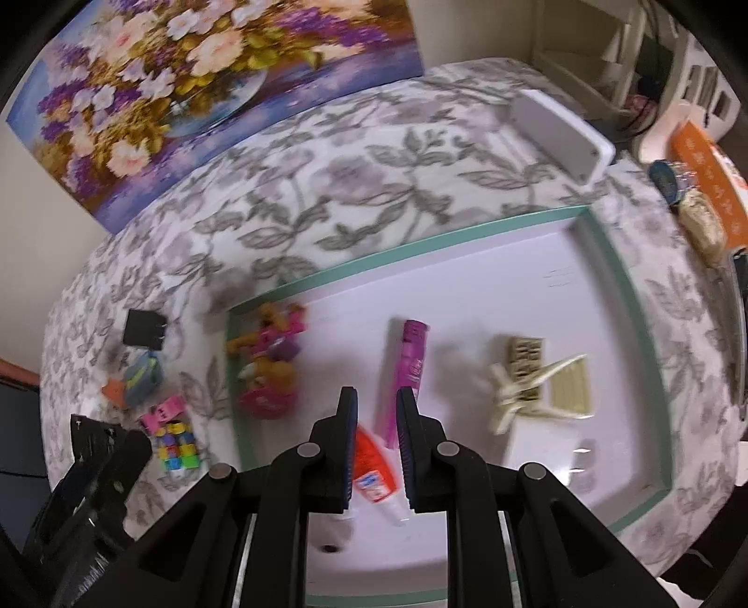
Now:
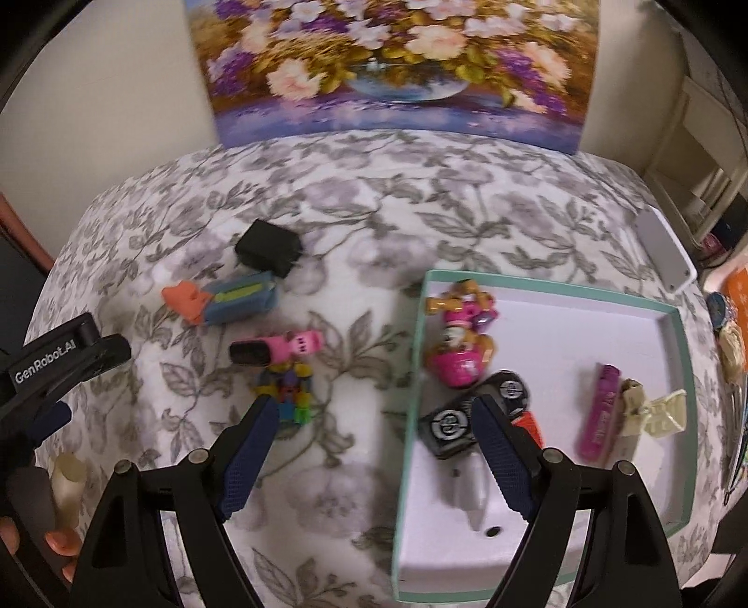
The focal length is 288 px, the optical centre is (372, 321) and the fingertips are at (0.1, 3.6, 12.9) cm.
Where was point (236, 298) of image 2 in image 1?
[136, 381]
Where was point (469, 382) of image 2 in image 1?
[272, 414]
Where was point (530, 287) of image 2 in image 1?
[340, 275]
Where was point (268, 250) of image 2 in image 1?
[139, 337]
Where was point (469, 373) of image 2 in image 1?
[265, 408]
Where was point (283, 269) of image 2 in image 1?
[155, 344]
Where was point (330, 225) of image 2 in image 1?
[179, 286]
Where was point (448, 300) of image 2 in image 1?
[244, 335]
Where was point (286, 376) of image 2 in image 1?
[165, 438]
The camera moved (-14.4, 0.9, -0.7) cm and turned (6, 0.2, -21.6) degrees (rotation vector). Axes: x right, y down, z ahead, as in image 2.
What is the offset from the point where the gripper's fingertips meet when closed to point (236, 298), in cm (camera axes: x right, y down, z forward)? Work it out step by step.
In image 1: (136, 381)
Lens distortion: too large to triangulate
Depth by eye ≈ 22.4 cm
Right of the camera ≈ -11.5 cm
Down from the camera ≈ -2.0 cm
From the fingertips = (right, down, depth) − fingertips = (-11.5, -2.0, 22.4) − (0.1, 3.6, 12.9) = (-11.6, -5.6, 9.5) cm
Between the fingers? no
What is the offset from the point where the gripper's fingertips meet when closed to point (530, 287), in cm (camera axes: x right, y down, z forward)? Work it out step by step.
In image 1: (340, 275)
Lens distortion: too large to triangulate
Depth by eye ≈ 20.4 cm
Right of the camera ≈ 12.6 cm
Down from the camera ≈ -2.7 cm
From the fingertips = (right, down, depth) − fingertips = (12.6, -2.7, 20.4) − (0.1, 3.6, 12.9) = (12.5, -6.3, 7.5) cm
Between the fingers? no
